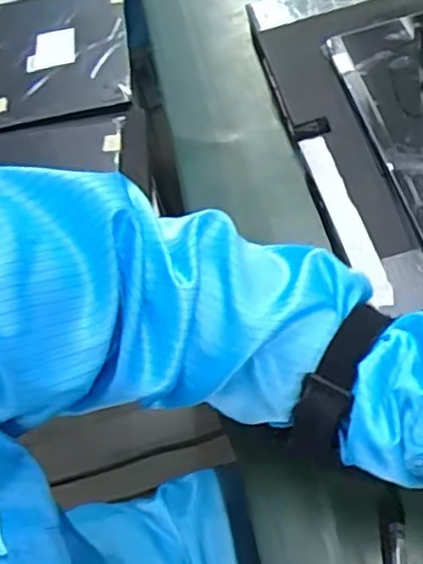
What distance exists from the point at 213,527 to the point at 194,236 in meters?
0.336

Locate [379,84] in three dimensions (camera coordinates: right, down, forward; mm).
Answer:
(142, -167, 557)

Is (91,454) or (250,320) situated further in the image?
(91,454)

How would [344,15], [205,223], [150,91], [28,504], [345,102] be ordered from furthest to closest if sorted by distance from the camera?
[150,91], [344,15], [345,102], [205,223], [28,504]

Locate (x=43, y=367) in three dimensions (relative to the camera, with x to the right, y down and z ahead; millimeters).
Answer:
(-75, 38, 324)

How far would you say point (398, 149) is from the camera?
52.0 cm

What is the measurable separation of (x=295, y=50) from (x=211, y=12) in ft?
0.467

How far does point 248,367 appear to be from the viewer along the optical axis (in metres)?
0.366

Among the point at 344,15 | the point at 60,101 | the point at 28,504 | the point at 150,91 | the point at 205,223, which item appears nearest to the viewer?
the point at 28,504

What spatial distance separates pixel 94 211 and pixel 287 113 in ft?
0.939

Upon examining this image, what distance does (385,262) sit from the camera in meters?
0.478

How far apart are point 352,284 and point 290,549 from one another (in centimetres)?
17.1

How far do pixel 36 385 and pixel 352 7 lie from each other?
492mm

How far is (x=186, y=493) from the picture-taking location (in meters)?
0.659

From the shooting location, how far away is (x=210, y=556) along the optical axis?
594 mm

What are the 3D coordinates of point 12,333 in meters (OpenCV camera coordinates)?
(-0.085, 0.022, 0.310)

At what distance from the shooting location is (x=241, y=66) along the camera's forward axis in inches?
26.12

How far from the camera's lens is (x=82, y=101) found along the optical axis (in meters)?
0.796

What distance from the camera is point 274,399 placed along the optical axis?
0.369 meters

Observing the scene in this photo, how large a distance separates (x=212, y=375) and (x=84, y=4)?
2.319 feet

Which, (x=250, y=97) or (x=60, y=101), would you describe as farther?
(x=60, y=101)

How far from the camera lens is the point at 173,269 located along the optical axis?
0.360 meters
